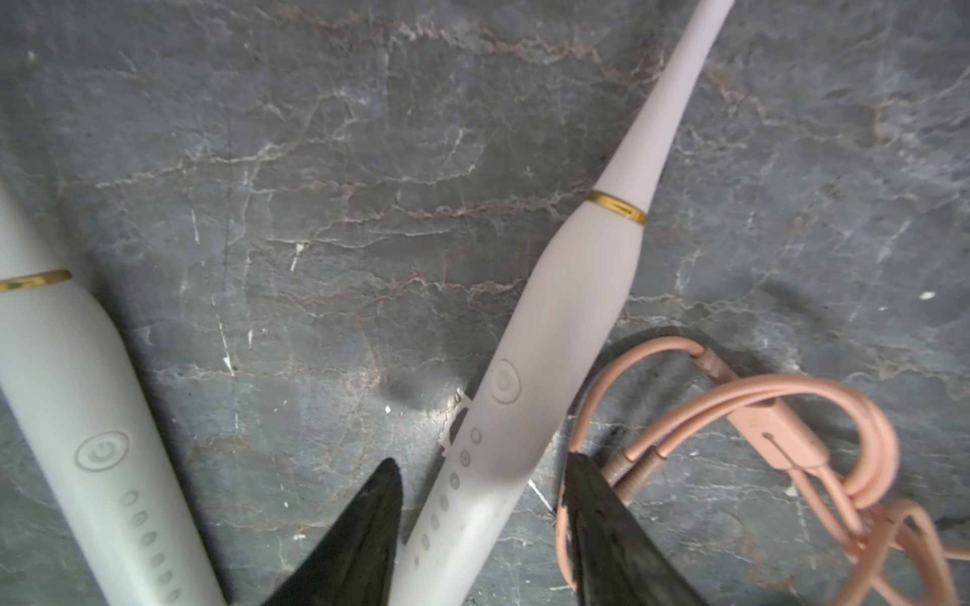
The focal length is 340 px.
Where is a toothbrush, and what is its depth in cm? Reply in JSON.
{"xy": [577, 289], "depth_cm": 7.8}
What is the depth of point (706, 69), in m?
0.084
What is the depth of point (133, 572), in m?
0.108
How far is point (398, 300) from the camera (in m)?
0.102
